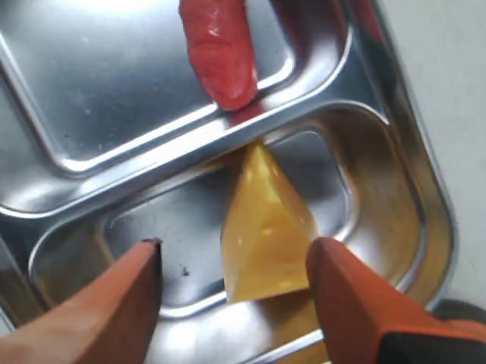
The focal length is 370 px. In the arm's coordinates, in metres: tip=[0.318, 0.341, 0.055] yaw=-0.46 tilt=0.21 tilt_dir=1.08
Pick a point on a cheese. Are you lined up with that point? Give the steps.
Cheese: at (265, 228)
Spot straight below the gripper: (239, 243)
Offset right in the image: about 0.009 m
Offset up in the image: about 0.007 m
Image right, in the arm's axes = (cos(yaw), sin(yaw)) = (cos(-0.46), sin(-0.46)) = (0.896, -0.444)
Image up, in the arm's axes = (-sin(yaw), cos(yaw)) = (0.444, 0.896)
Move = offset right * image right + offset up * image up = 0.009 * (0.896, -0.444) + 0.007 * (0.444, 0.896) = (0.011, 0.002) m
New position = tip + move = (0.318, 0.341) + (0.011, 0.002) = (0.329, 0.343) m
Distance to move = sqrt(0.011^2 + 0.002^2) = 0.011 m
Lined up (within 0.02 m)? 0.011 < 0.02, so yes
